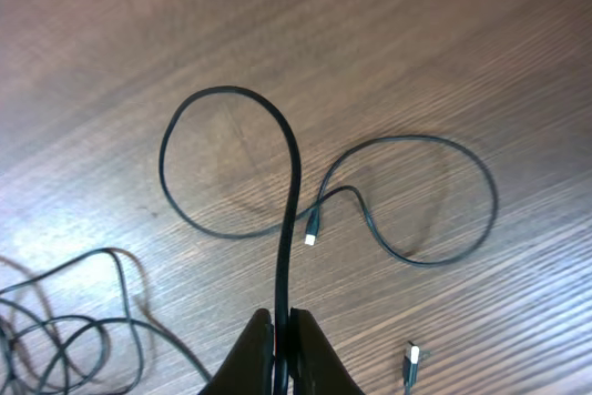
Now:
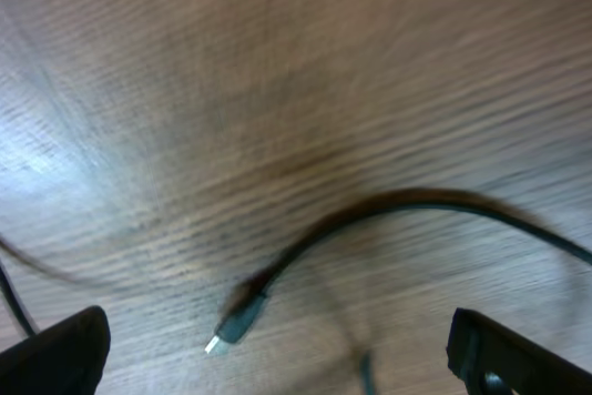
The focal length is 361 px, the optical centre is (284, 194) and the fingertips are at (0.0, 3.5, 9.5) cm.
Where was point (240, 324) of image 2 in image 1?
[314, 227]
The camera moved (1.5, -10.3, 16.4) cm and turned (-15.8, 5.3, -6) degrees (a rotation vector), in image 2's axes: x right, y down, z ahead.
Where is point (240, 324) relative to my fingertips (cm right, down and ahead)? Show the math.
Match in image 1: (314, 227)
Lens distortion: small
Without the rotation = (314, 227) rotated by (15.8, -5.3, 6) degrees = (282, 128)
Parallax in y = 128 - 324 = -196 px
Pixels from centre = 128 - 194 = -66 px
Depth = (focal length * move down - pixels from centre * move ahead) / parallax = (361 * (-10.3) - (-66) * 16.4) / (-196) = (-3718.3 - (-1082.4)) / (-196) = -2635.9 / (-196) = 13.4 cm
Right of the camera = (x - centre x) * depth / focal length = (240 - 284) * 13.4 / 361 = -1.6 cm
Down from the camera = (y - centre y) * depth / focal length = (324 - 194) * 13.4 / 361 = 4.8 cm
Offset = (right, down, depth) - fingertips = (-1.6, 4.8, 13.4) - (0.0, 3.5, 9.5) = (-1.6, 1.3, 3.9) cm
If I closed now, would that point be between the fingertips? no
